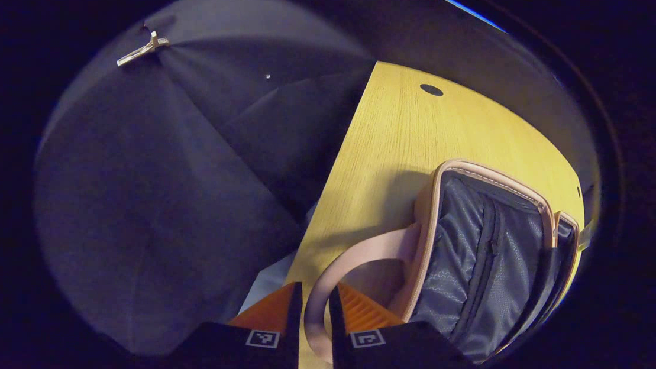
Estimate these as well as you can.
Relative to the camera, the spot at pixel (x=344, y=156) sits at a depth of 10.3 inches.
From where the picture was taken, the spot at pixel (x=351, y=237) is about 8.0 inches away.
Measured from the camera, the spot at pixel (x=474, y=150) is 10.2 inches away.
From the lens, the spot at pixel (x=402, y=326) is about 2.3 inches away.
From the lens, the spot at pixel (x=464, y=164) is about 6.1 inches away.
